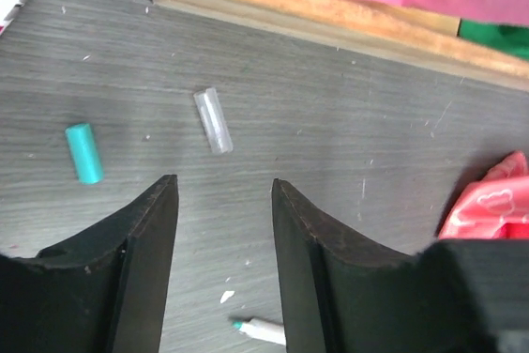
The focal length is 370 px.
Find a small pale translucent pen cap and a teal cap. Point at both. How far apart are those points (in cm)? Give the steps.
Small pale translucent pen cap: at (206, 99), depth ~ 22.5 cm
Teal cap: at (80, 136), depth ~ 18.4 cm
Offset across the image ~ 6.6 cm
Depth offset = 22.5 - 18.4 = 4.1 cm
Distance = sqrt(offset across the image**2 + depth offset**2) = sqrt(6.6**2 + 4.1**2) = 7.8 cm
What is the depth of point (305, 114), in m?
0.276
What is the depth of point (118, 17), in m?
0.195
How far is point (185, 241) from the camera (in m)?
0.238
